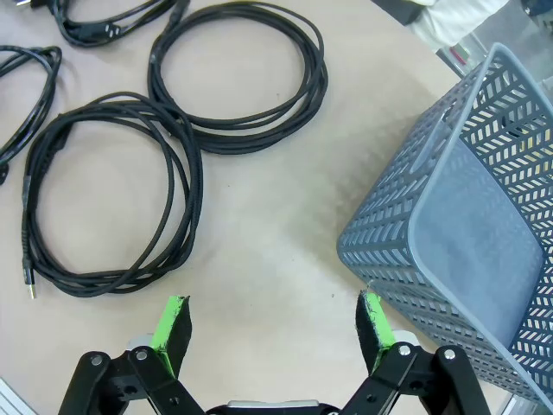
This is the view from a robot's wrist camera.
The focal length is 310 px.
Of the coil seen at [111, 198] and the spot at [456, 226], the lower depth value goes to the coil seen at [111, 198].
